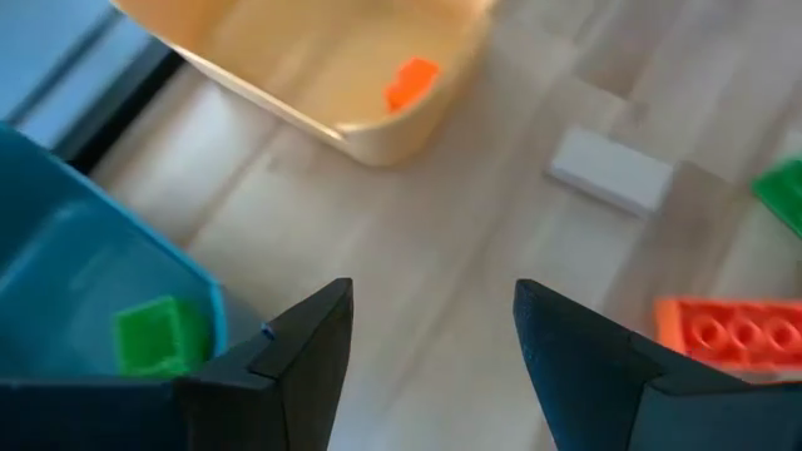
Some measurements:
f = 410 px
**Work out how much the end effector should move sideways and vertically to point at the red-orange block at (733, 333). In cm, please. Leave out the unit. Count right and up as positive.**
[14.6, -5.6]

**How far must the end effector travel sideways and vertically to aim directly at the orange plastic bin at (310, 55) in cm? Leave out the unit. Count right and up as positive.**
[-7.5, 7.3]

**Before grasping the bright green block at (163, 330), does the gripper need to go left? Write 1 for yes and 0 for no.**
1

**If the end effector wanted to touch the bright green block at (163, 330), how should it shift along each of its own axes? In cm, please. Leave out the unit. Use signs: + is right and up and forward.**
[-13.6, -6.6, 8.3]

